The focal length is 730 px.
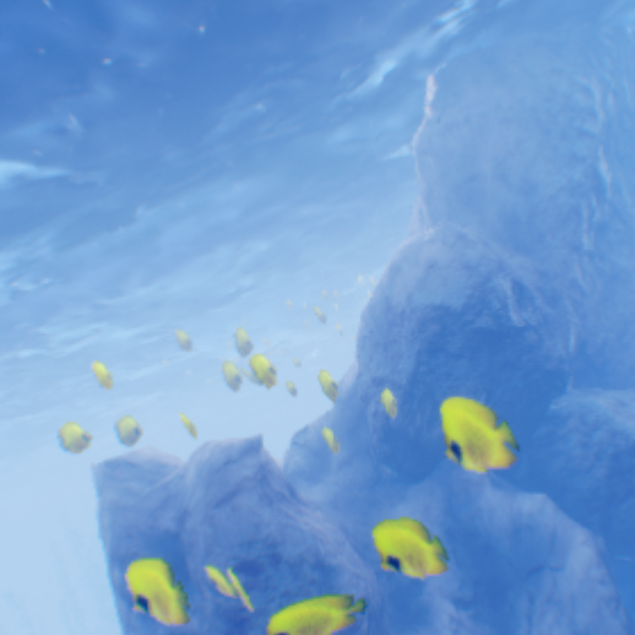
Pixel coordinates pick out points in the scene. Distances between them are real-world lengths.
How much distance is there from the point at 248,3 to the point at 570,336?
8.36m

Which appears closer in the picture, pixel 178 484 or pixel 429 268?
pixel 178 484

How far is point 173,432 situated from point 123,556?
70192mm

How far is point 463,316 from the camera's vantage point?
39.7 ft

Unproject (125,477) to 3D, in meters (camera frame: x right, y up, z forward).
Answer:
(-3.12, -2.65, 12.17)

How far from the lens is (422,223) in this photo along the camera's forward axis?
18.3m

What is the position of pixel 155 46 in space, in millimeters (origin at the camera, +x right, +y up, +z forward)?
(-2596, 4401, 12080)

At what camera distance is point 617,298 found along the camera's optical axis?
15.7 m

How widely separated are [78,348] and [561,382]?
2064 cm

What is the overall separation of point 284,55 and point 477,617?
34.6ft

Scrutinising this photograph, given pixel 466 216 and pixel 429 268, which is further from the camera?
pixel 466 216

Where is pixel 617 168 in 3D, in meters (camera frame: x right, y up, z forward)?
(7.82, 3.83, 18.39)

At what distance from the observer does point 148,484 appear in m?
11.8

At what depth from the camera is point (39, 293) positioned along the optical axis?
21072 millimetres

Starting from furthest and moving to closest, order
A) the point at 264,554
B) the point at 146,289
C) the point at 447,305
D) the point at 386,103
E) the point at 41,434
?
the point at 41,434
the point at 146,289
the point at 386,103
the point at 447,305
the point at 264,554

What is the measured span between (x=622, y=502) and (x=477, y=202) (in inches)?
266

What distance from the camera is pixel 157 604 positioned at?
537 cm

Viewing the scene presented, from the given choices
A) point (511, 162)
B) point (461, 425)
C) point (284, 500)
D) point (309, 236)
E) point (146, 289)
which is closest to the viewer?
point (461, 425)

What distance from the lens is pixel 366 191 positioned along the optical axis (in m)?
24.3

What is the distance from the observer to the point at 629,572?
43.7 ft

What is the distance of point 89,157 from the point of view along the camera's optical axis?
14736 millimetres

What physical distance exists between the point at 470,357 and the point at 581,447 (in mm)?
2565

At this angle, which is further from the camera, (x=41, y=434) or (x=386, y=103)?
(x=41, y=434)
